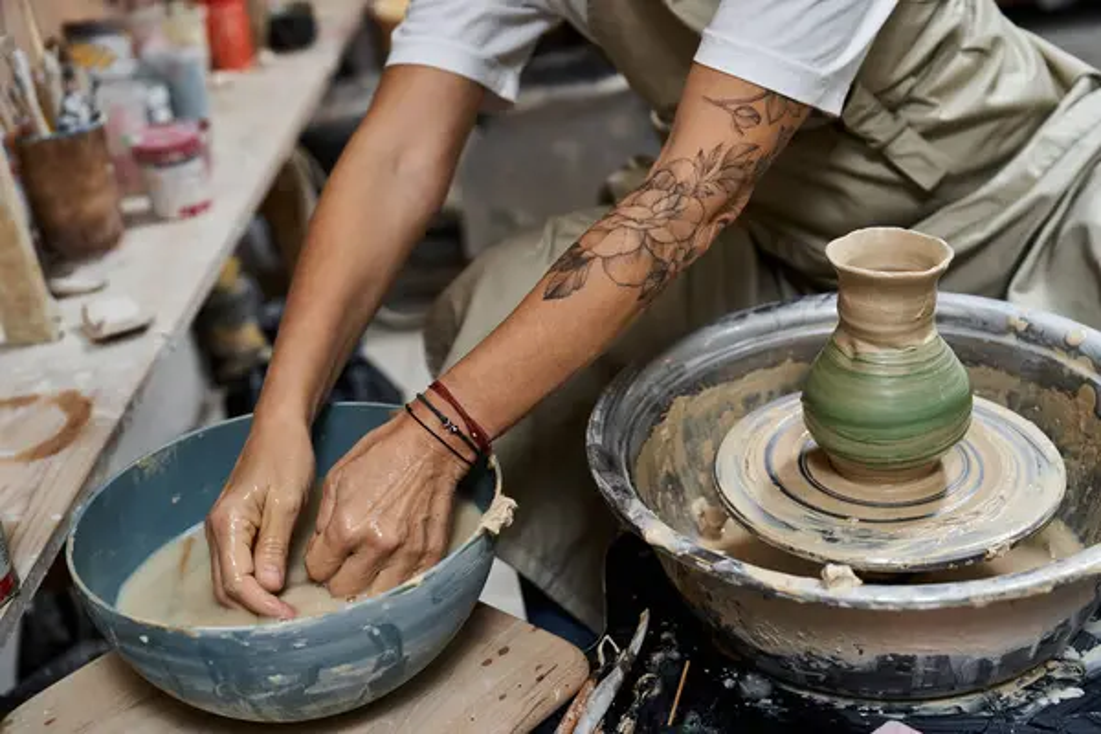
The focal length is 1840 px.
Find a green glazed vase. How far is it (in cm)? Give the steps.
Location: (887, 360)
Opposite edges: (885, 479), (889, 228)
Size in the image = sqrt((889 - 885)**2 + (479 - 228)**2) = 251 px
Physical size ~ 16.1 cm
Distance = focal length * physical size / size in the image = 1840 * 16.1 / 251 = 118.0 cm
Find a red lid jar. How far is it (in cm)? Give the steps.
Location: (175, 169)
Opposite edges: (162, 125), (188, 217)
Size in the image = sqrt((188 - 162)**2 + (217 - 125)**2) = 96 px
Physical size ~ 8.9 cm
Distance = focal length * physical size / size in the image = 1840 * 8.9 / 96 = 170.6 cm
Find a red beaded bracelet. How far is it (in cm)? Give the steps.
Location: (465, 417)
Opposite edges: (433, 382), (490, 452)
Size in the image = sqrt((490 - 433)**2 + (452 - 382)**2) = 90 px
Physical size ~ 6.0 cm
Distance = focal length * physical size / size in the image = 1840 * 6.0 / 90 = 122.7 cm
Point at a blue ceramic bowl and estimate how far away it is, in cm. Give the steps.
Location: (268, 650)
Opposite edges: (66, 547), (455, 632)
Size in the image = sqrt((455 - 66)**2 + (632 - 547)**2) = 398 px
Physical size ~ 24.3 cm
Distance = focal length * physical size / size in the image = 1840 * 24.3 / 398 = 112.3 cm
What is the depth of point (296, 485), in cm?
124.4
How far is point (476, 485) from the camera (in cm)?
127.6
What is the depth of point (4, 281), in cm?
145.8
